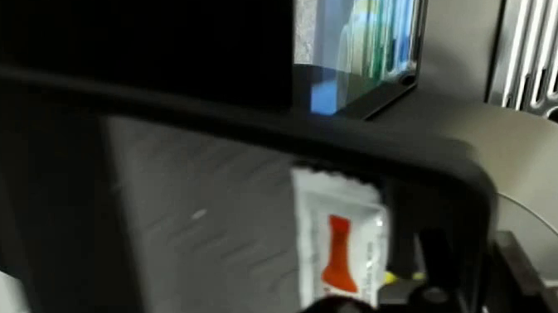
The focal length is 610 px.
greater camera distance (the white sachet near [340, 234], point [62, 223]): Point [62, 223]
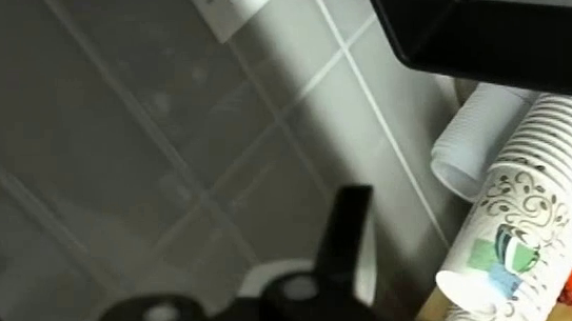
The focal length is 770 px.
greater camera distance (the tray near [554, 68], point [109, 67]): Point [109, 67]
